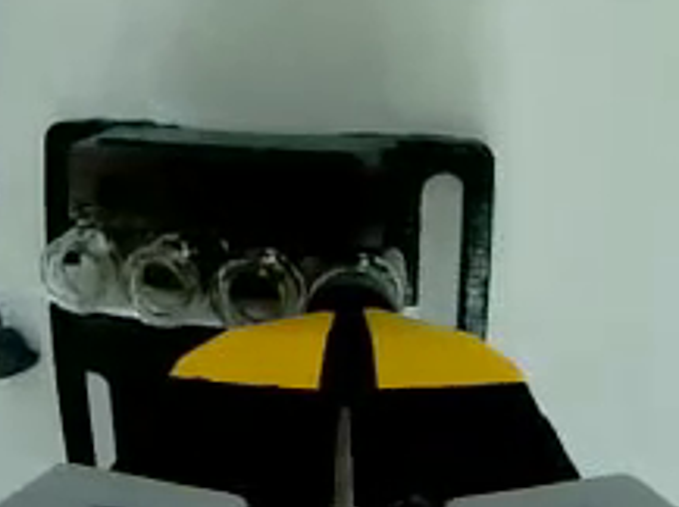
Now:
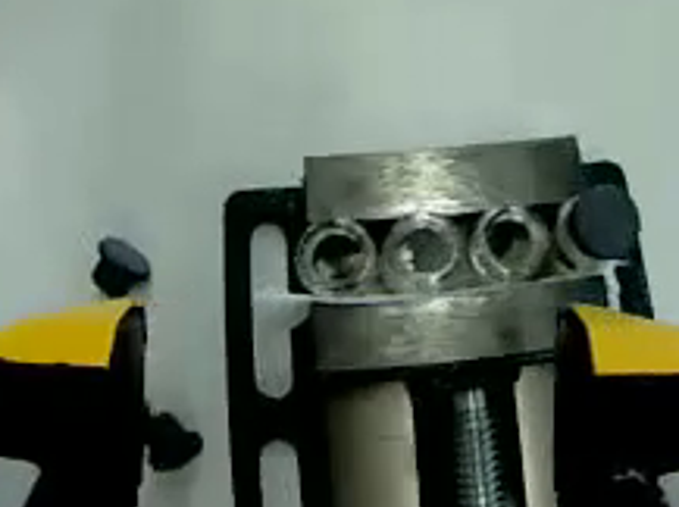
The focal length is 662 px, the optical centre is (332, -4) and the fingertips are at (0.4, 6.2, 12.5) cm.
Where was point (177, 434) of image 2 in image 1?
[19, 348]
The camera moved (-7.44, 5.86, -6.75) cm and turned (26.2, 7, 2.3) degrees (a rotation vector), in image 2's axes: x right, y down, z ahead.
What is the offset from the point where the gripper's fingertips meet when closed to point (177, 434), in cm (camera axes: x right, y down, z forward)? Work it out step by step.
In image 1: (19, 348)
Lens distortion: too large to triangulate
Depth ≈ 16.4 cm
Right of the camera ≈ -4.7 cm
Down from the camera ≈ 13.2 cm
From the fingertips = (right, down, depth) − fingertips = (-4.7, 13.2, 16.4) − (0.4, 6.2, 12.5) = (-5.1, 7.0, 3.9) cm
Between the fingers? no
